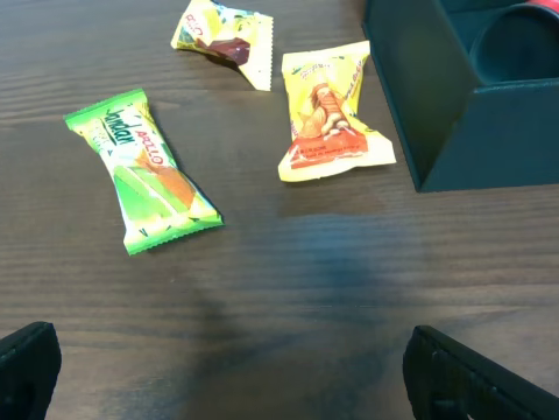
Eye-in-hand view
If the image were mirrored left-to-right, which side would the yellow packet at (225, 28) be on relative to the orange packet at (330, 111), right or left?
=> Right.
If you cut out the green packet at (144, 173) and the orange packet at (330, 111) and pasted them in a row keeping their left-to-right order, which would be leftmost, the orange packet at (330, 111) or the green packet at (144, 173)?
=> The green packet.
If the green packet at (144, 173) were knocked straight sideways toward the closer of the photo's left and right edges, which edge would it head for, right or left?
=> Left.
